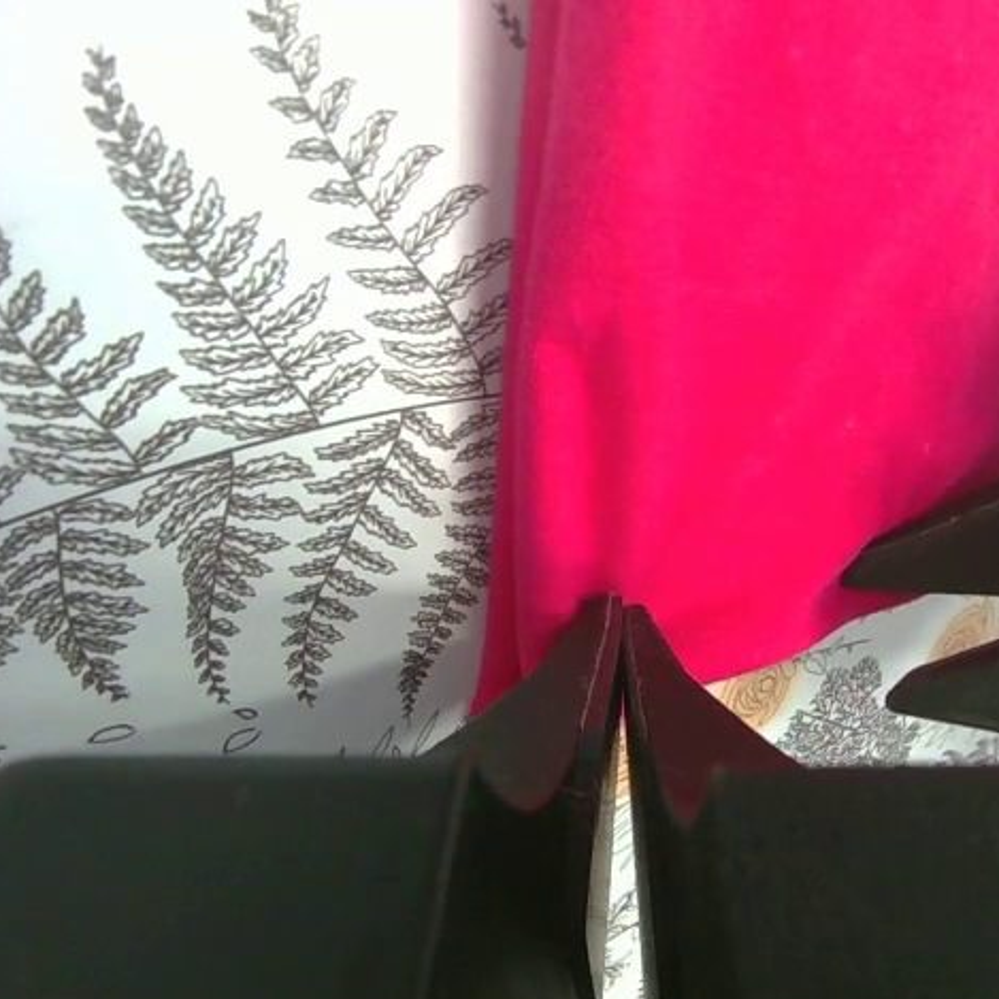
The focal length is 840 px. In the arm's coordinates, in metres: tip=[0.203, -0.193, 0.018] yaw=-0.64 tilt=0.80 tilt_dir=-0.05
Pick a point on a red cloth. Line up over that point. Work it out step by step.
Red cloth: pixel (848, 246)
Where the gripper would land: (605, 614)
Error right in the picture ≈ 0.054 m
Error up in the picture ≈ 0.059 m
Picture right, in the arm's axes = (cos(yaw), sin(yaw)) = (cos(-0.64), sin(-0.64)) = (0.802, -0.597)
Picture up, in the arm's axes = (-sin(yaw), cos(yaw)) = (0.597, 0.802)
Move = error right × picture right + error up × picture up = 0.054 × (0.802, -0.597) + 0.059 × (0.597, 0.802) = (0.079, 0.015) m
New position = tip + move = (0.203, -0.193) + (0.079, 0.015) = (0.282, -0.178) m
Length of the move = √(0.079² + 0.015²) = 0.080 m
Already lined up (within 0.02 m)? 0.080 ≥ 0.02, so no
